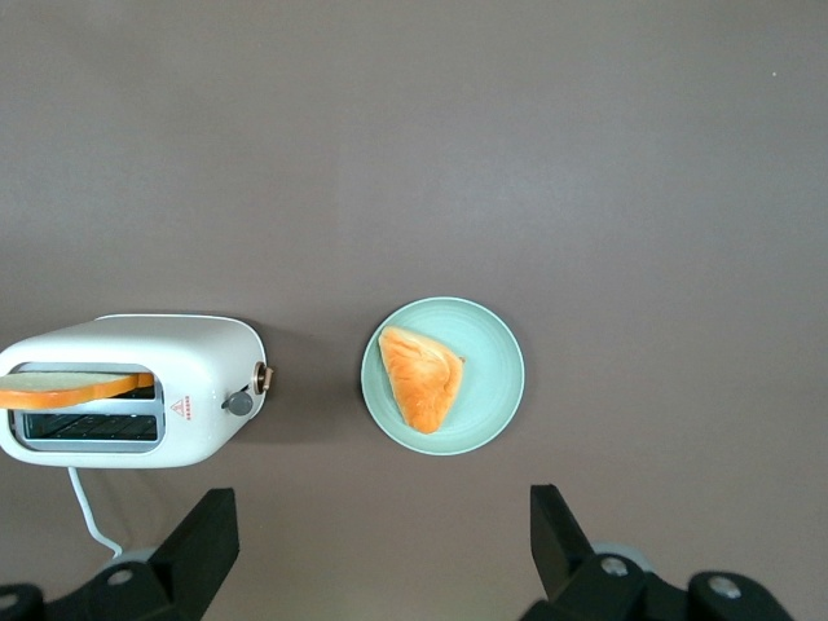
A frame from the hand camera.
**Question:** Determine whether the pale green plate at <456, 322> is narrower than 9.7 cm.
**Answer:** No

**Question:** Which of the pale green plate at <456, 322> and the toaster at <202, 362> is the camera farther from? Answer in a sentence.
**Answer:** The pale green plate is the farther one.

